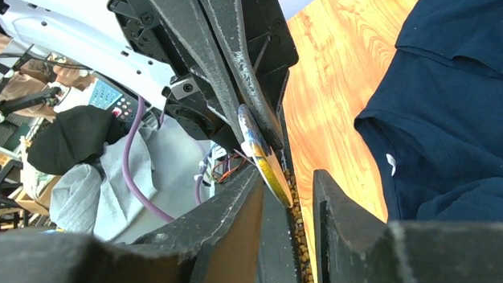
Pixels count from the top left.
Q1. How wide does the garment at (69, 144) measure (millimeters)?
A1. 116

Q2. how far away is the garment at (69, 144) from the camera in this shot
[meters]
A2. 0.677

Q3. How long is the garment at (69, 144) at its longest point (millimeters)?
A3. 191

